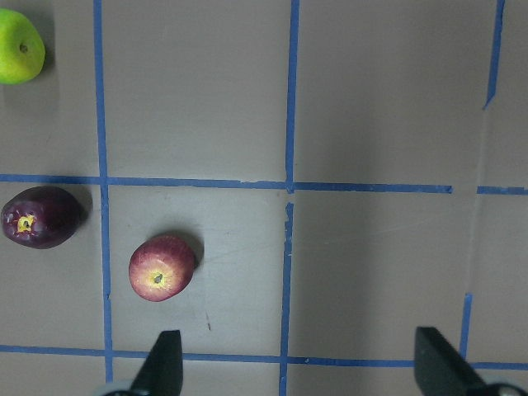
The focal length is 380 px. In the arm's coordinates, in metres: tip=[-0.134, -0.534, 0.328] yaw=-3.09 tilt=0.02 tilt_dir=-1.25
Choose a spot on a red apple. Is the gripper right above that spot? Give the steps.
Red apple: at (162, 263)
Going straight down, the gripper lands at: (279, 219)
Gap right in the picture ≈ -0.138 m
Gap up in the picture ≈ -0.042 m
Picture right, in the arm's axes = (cos(yaw), sin(yaw)) = (cos(-3.09), sin(-3.09)) = (-0.999, -0.052)
Picture up, in the arm's axes = (-sin(yaw), cos(yaw)) = (0.052, -0.999)
Move = gap right * picture right + gap up * picture up = -0.138 * (-0.999, -0.052) + (-0.042) * (0.052, -0.999) = (0.136, 0.049) m
New position = tip + move = (-0.134, -0.534) + (0.136, 0.049) = (0.002, -0.485) m
Distance to move = sqrt(0.136^2 + 0.049^2) = 0.145 m
Lined up (within 0.02 m)? 0.145 >= 0.02, so no
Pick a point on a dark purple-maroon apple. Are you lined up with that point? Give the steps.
Dark purple-maroon apple: at (41, 218)
Going straight down, the gripper lands at: (279, 219)
Gap right in the picture ≈ -0.268 m
Gap up in the picture ≈ 0.016 m
Picture right, in the arm's axes = (cos(yaw), sin(yaw)) = (cos(-3.09), sin(-3.09)) = (-0.999, -0.052)
Picture up, in the arm's axes = (-sin(yaw), cos(yaw)) = (0.052, -0.999)
Move = gap right * picture right + gap up * picture up = -0.268 * (-0.999, -0.052) + 0.016 * (0.052, -0.999) = (0.269, -0.002) m
New position = tip + move = (-0.134, -0.534) + (0.269, -0.002) = (0.135, -0.536) m
Distance to move = sqrt(0.269^2 + (-0.002)^2) = 0.269 m
Lined up (within 0.02 m)? 0.269 >= 0.02, so no
